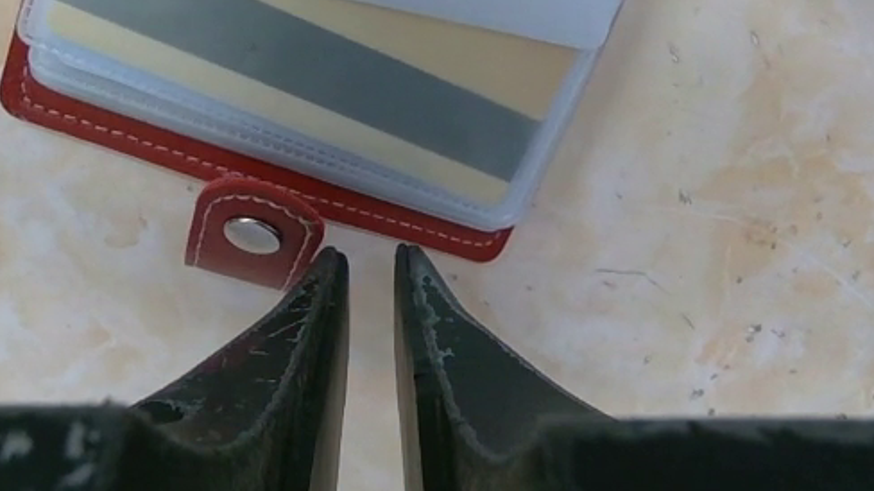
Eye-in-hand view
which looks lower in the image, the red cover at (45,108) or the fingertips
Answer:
The fingertips
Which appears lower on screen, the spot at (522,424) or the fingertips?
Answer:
The spot at (522,424)
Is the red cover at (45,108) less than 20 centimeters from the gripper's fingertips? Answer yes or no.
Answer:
Yes
